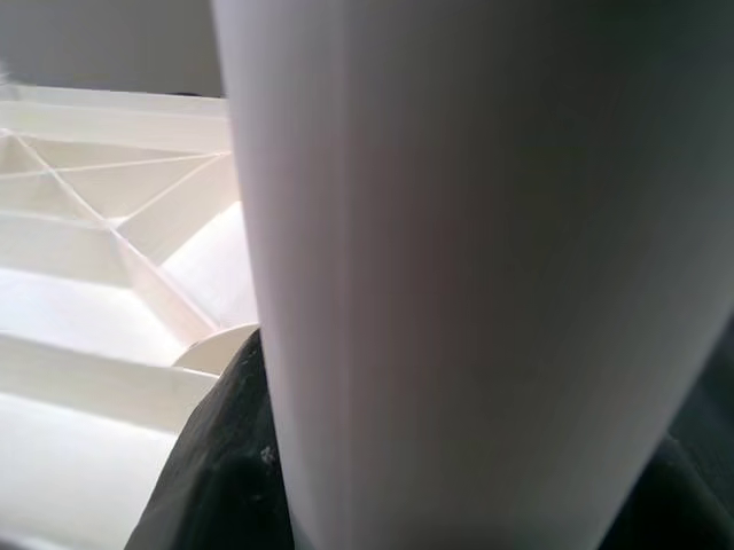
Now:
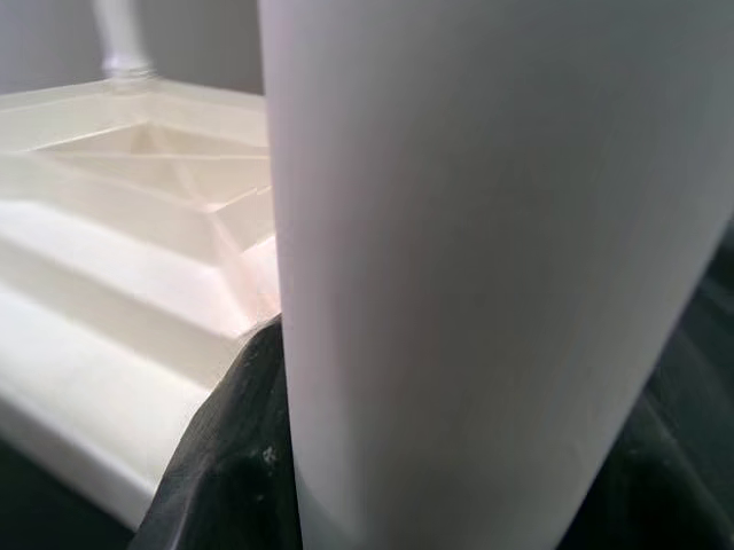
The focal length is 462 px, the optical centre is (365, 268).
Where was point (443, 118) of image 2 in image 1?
[438, 115]
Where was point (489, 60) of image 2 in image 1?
[487, 44]
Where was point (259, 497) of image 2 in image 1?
on the gripper
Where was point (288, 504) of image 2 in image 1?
on the gripper
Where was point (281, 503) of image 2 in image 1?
on the gripper
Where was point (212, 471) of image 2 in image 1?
on the gripper
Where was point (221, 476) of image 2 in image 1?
on the gripper
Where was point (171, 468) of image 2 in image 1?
on the gripper
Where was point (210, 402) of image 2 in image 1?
on the gripper
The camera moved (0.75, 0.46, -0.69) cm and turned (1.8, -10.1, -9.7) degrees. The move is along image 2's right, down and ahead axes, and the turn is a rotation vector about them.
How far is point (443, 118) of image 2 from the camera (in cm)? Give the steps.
Same point in image 1: (438, 115)
Lens distortion: small
Corrected for the turn = (438, 115) rotated by (-1.8, 10.1, 9.7) degrees = (548, 146)
Shift in x = 548 - 443 = 105 px
Pixels from centre = 548 - 365 = 183 px
Depth = (focal length * move right - pixels from centre * move ahead) / shift = (462 * 0.75 - 183 * (-0.69)) / 105 = (346.5 - (-126.27)) / 105 = 472.77 / 105 = 4.5 cm
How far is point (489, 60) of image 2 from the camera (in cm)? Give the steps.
Same point in image 1: (487, 44)
Lens distortion: small
Corrected for the turn = (487, 44) rotated by (-1.8, 10.1, 9.7) degrees = (615, 78)
Shift in x = 615 - 489 = 126 px
Pixels from centre = 615 - 365 = 250 px
Depth = (focal length * move right - pixels from centre * move ahead) / shift = (462 * 0.75 - 250 * (-0.69)) / 126 = (346.5 - (-172.5)) / 126 = 519 / 126 = 4.1 cm
